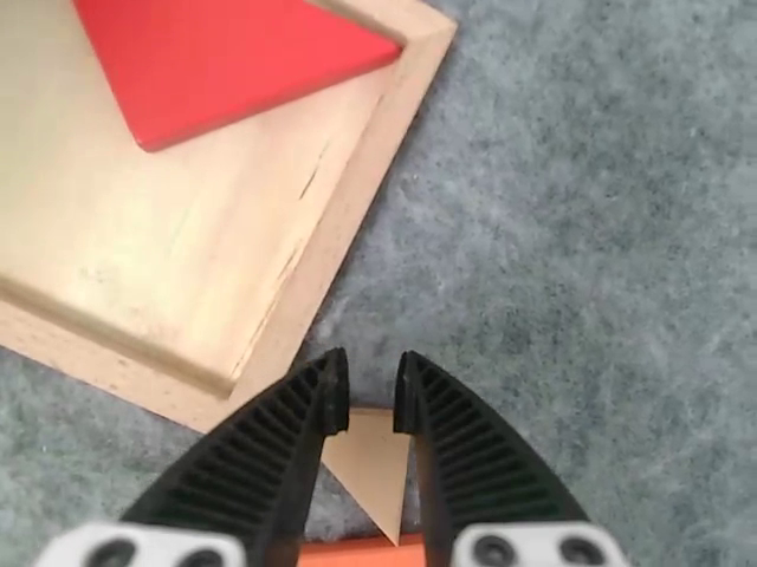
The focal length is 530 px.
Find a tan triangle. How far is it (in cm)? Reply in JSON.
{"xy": [370, 454], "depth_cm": 14.1}
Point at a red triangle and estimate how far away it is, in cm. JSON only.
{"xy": [214, 60], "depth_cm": 13.1}
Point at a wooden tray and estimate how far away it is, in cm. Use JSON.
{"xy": [179, 261], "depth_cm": 13.9}
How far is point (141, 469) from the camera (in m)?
0.141
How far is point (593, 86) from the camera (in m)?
0.154
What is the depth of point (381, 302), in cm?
14.6
